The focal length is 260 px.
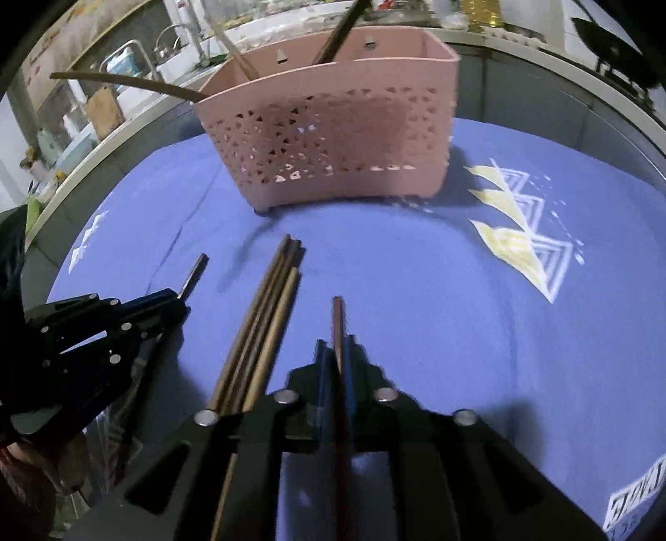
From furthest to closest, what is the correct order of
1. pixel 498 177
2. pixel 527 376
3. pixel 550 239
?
pixel 498 177, pixel 550 239, pixel 527 376

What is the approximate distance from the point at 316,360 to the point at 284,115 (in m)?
0.134

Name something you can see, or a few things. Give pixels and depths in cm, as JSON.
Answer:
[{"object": "basket", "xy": [333, 137], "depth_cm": 13.8}]

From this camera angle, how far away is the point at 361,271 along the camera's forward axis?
151 mm

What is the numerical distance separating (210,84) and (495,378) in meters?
0.257

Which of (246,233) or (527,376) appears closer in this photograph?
(527,376)

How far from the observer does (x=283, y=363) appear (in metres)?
0.132

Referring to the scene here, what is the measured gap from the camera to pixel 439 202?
170mm

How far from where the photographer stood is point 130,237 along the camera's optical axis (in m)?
0.236

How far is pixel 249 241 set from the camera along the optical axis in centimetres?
18.3

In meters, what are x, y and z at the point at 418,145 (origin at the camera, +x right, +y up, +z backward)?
(0.052, 0.087, -0.137)

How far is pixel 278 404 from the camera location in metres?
0.075

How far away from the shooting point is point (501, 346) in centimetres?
11.2

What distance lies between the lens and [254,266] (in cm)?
17.0

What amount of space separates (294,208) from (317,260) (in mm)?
55

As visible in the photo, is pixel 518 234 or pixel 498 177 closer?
pixel 518 234

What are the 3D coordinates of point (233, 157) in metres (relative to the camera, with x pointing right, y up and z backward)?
(-0.070, 0.087, -0.151)

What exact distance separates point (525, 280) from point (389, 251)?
9.0cm
